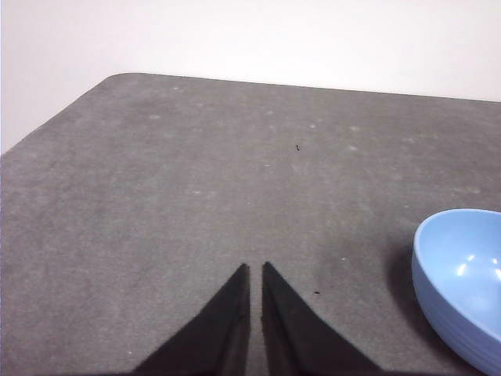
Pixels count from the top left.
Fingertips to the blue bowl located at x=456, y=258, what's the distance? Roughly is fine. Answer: ~23 centimetres
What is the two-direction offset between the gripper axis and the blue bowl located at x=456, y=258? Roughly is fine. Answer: right 16 centimetres / down 8 centimetres
